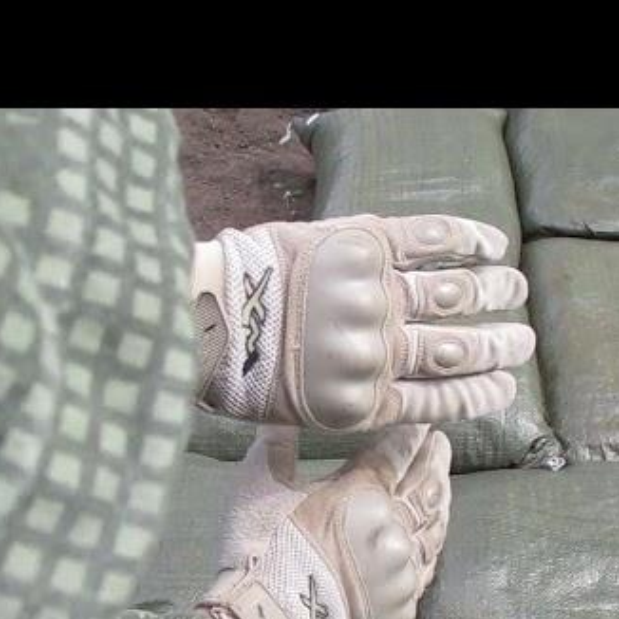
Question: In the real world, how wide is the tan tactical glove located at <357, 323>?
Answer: Approx. 0.13 metres.

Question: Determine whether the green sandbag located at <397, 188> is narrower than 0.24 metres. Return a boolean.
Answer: False

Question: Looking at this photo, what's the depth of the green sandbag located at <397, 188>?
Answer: Approx. 1.53 metres.

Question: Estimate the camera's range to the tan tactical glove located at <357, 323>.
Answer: Approx. 0.96 metres.

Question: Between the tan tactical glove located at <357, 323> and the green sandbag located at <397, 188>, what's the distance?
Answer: Approx. 0.60 metres.

